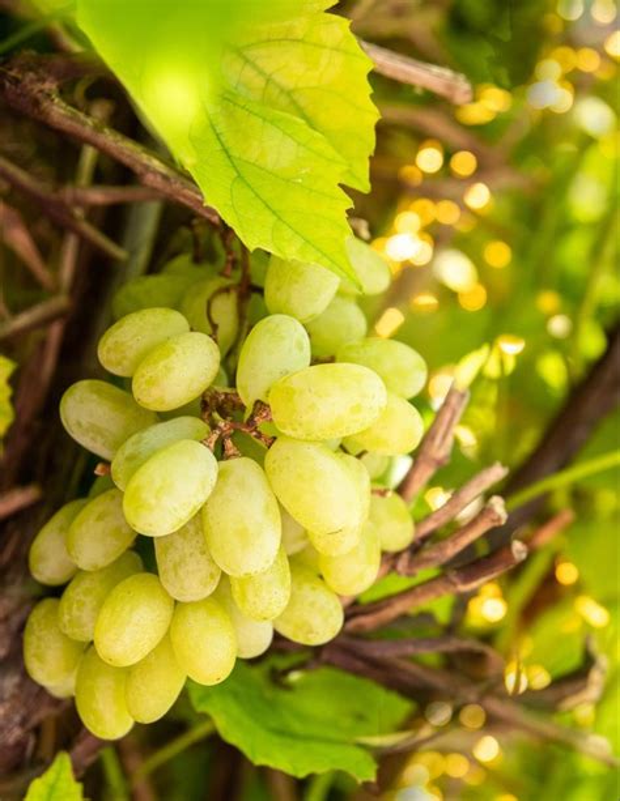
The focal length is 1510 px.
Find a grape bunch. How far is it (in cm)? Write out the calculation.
Location: (220, 485)
Edge pixels: (83, 720), (361, 242)
Apparent size = √((361 - 83)² + (720 - 242)²) = 553 px
Real size ≈ 12.6 cm
Distance from the camera = focal length · real size / apparent size = 1510 · 12.6 / 553 = 34.4 cm
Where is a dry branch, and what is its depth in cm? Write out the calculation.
Location: (419, 73)
Edge pixels: (360, 43), (472, 96)
Apparent size = √((472 - 360)² + (96 - 43)²) = 124 px
Real size ≈ 3.3 cm
Distance from the camera = focal length · real size / apparent size = 1510 · 3.3 / 124 = 40.2 cm
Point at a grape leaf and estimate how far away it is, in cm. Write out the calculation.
Location: (301, 718)
Edge pixels: (194, 704), (398, 725)
Apparent size = √((398 - 194)² + (725 - 704)²) = 205 px
Real size ≈ 5.6 cm
Distance from the camera = focal length · real size / apparent size = 1510 · 5.6 / 205 = 41.2 cm
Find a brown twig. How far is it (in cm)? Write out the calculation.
Location: (436, 588)
Edge pixels: (345, 626), (526, 550)
Apparent size = √((526 - 345)² + (626 - 550)²) = 196 px
Real size ≈ 5.2 cm
Distance from the camera = focal length · real size / apparent size = 1510 · 5.2 / 196 = 40.1 cm
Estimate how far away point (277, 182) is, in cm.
32.7
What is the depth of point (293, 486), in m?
0.329
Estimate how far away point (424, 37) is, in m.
0.508
